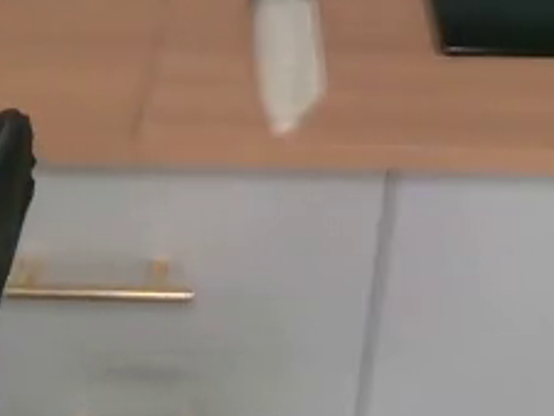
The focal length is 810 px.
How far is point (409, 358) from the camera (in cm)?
68.6
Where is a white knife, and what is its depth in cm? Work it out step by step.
Location: (291, 60)
Edges: (255, 24), (319, 17)
Size in pixels = √((319 − 255)² + (24 − 17)²) = 64 px
Real size ≈ 4.5 cm
Distance = focal length × real size / size in pixels = 810 × 4.5 / 64 = 57.0 cm
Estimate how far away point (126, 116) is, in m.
0.51
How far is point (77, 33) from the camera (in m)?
0.58
